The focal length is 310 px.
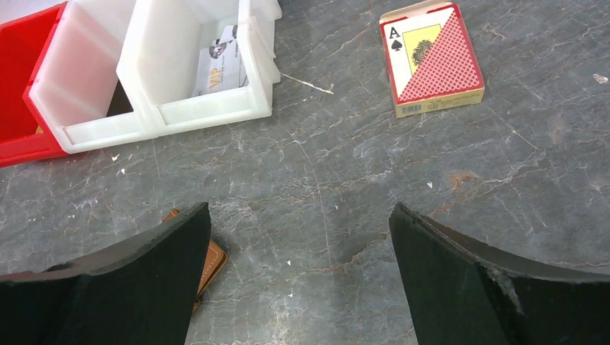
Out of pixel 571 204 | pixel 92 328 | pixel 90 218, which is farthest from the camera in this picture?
pixel 90 218

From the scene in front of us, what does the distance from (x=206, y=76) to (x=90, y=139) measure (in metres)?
0.139

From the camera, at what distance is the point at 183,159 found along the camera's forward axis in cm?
31.8

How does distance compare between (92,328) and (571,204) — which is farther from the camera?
(571,204)

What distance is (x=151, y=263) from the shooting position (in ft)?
0.297

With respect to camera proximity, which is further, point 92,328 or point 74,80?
point 74,80

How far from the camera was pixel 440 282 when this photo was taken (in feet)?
0.310

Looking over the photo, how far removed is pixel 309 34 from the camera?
331 mm

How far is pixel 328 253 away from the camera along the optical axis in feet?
0.775

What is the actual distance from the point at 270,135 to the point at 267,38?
9.6 cm

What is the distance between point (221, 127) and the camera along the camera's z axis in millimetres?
318

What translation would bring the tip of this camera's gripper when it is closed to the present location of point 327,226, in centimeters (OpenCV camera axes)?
(2.1, 2.5, 9.5)

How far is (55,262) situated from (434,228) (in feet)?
1.232

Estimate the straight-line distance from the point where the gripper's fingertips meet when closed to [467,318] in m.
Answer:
0.085

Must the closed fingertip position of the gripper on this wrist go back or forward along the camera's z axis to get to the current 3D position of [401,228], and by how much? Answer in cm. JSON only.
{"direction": "back", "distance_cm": 1.8}

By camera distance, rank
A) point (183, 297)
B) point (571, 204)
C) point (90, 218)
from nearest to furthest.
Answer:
point (183, 297)
point (571, 204)
point (90, 218)

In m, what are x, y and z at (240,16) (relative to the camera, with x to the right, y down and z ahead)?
(-0.050, -0.126, 0.247)

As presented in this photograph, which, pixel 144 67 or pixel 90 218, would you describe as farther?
pixel 90 218

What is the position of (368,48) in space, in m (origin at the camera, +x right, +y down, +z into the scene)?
(0.063, -0.121, 0.299)

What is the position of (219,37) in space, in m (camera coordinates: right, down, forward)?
(-0.097, -0.158, 0.358)

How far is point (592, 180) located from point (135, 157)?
0.399 metres

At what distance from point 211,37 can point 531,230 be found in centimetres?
36.1

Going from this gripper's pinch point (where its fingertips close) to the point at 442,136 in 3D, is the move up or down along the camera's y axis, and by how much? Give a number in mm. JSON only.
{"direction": "up", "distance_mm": 46}

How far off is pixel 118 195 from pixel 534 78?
1.305ft

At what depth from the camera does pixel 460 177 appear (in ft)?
0.747

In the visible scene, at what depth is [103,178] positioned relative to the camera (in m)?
0.344

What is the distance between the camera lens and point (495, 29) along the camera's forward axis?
0.266 m
